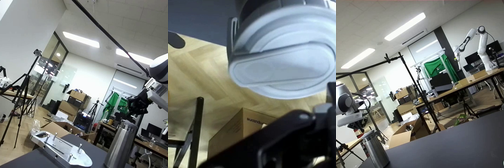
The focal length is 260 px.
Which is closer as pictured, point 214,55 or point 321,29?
point 321,29

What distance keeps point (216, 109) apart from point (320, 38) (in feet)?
5.81

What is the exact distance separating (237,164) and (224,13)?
35.2cm

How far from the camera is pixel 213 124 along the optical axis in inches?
79.80

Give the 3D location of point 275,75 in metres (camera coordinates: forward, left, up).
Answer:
(0.180, -0.016, 0.006)

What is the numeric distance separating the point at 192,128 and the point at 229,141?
301mm

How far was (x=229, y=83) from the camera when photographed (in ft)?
5.54

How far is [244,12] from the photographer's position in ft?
0.59

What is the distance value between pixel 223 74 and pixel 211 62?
12.5cm

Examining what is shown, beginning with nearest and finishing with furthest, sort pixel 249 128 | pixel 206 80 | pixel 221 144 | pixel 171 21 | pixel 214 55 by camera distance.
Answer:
pixel 171 21
pixel 214 55
pixel 206 80
pixel 249 128
pixel 221 144

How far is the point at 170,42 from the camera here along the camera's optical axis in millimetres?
1406

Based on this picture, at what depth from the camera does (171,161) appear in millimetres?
2448

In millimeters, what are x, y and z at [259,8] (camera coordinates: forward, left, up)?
(153, -4, 45)

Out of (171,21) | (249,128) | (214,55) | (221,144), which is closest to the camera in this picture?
(171,21)

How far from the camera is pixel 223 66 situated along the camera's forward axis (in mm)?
1567

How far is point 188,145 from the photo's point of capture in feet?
6.31

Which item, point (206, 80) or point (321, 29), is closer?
point (321, 29)

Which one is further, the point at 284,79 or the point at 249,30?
the point at 284,79

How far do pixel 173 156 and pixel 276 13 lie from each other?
95.97 inches

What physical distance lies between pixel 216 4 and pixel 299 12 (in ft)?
0.91

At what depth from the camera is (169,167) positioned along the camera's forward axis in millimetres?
2528

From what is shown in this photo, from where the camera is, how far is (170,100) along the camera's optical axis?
1.79 m

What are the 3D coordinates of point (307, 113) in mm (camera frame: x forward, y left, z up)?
(121, -26, -14)
